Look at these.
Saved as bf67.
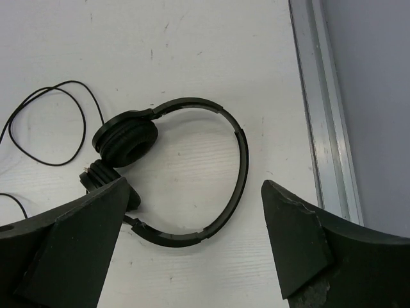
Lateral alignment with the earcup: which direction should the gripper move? left
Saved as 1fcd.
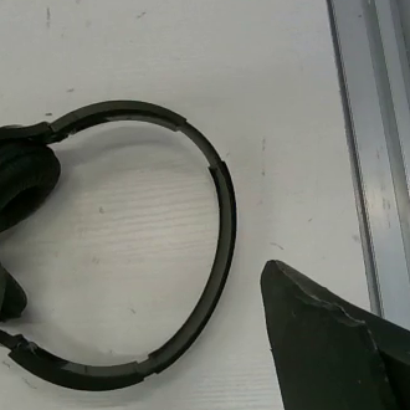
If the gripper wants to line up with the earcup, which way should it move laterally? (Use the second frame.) left
